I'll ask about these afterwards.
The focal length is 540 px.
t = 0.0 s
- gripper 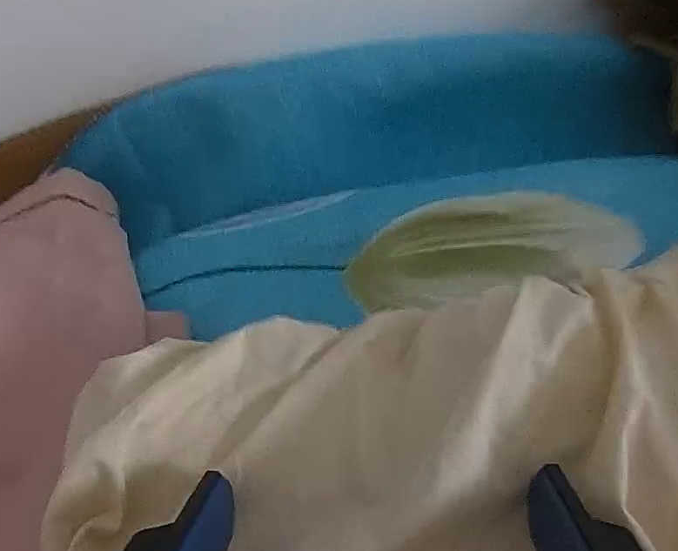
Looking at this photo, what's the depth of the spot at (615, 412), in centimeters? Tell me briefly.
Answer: Around 9.7 centimeters.
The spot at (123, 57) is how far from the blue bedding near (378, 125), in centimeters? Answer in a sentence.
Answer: That's roughly 14.4 centimeters.
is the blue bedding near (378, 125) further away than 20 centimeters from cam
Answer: yep
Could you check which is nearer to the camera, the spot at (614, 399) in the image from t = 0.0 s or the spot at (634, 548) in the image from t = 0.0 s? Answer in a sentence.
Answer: The spot at (634, 548) in the image from t = 0.0 s is in front.
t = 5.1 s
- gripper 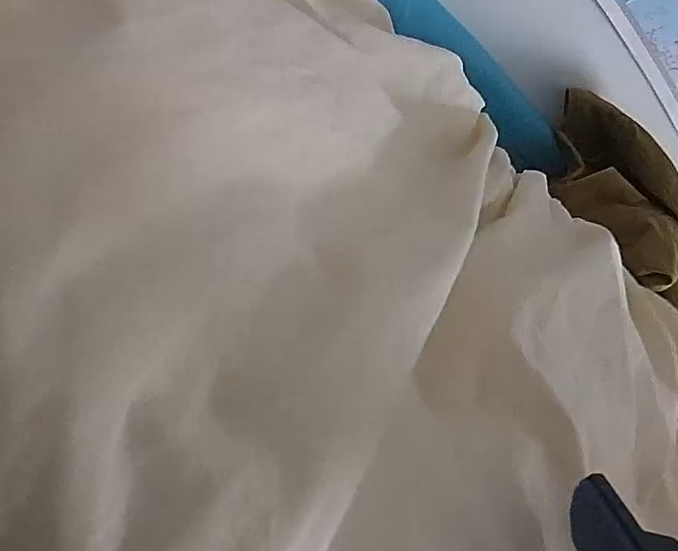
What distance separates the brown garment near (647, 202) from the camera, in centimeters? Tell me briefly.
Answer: Estimated at 35.1 centimeters.
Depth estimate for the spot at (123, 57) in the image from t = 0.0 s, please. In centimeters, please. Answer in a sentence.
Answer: I'd say 25.7 centimeters.
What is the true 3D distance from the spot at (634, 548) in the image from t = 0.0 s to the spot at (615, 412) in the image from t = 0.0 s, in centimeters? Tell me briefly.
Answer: 3.3 centimeters or so.
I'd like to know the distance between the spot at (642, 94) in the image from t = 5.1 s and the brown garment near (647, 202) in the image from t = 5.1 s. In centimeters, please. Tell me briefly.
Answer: Best guess: 10.3 centimeters.
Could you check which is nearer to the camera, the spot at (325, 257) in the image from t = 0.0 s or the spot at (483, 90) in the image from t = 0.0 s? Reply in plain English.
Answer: The spot at (325, 257) in the image from t = 0.0 s, by the look of it.
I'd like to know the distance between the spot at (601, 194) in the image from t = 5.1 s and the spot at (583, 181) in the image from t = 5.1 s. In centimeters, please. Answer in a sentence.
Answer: It comes to 1.7 centimeters.
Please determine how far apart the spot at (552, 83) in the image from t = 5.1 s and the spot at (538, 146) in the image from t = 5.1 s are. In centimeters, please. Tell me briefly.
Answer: 5.5 centimeters or so.
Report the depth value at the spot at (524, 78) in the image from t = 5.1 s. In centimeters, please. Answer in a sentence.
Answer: The camera is 38.7 centimeters from the spot at (524, 78) in the image from t = 5.1 s.
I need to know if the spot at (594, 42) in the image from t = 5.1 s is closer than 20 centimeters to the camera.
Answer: nope
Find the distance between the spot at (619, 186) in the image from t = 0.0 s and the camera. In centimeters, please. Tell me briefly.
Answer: Close to 23.2 centimeters.
